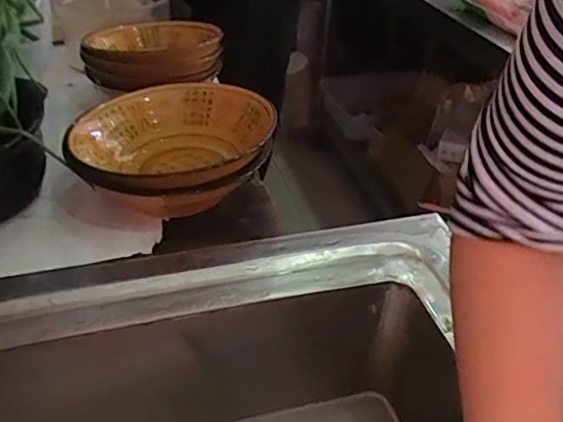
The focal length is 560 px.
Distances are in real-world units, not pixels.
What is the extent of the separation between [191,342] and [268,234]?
0.127m

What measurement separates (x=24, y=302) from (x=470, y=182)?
36.0 centimetres

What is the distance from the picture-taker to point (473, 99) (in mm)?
1450

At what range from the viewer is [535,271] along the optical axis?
0.323 meters

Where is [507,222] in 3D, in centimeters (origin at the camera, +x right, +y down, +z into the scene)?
(12.9, 0.7, 32.0)

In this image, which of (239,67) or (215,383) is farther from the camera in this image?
(239,67)

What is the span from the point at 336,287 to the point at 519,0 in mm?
774

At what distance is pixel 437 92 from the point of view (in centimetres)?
153.3

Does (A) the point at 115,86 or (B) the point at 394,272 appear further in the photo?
(A) the point at 115,86

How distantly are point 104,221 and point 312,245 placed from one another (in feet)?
0.662

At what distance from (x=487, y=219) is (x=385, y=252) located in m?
0.208

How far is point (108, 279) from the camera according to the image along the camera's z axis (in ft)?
1.585

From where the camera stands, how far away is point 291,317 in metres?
0.499

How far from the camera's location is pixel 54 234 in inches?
20.55

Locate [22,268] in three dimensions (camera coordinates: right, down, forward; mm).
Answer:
(-226, 50, 488)

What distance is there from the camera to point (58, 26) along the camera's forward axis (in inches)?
33.56

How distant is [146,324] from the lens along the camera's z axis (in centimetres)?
45.8

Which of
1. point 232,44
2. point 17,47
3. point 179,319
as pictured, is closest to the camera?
point 179,319

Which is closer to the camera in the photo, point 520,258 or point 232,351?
point 520,258

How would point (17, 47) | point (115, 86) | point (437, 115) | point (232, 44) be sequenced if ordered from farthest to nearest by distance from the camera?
point (437, 115), point (232, 44), point (115, 86), point (17, 47)

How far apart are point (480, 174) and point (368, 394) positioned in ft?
1.167

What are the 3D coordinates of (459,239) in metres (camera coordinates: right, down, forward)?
(0.111, 0.018, 0.351)

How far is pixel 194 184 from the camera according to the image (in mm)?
487
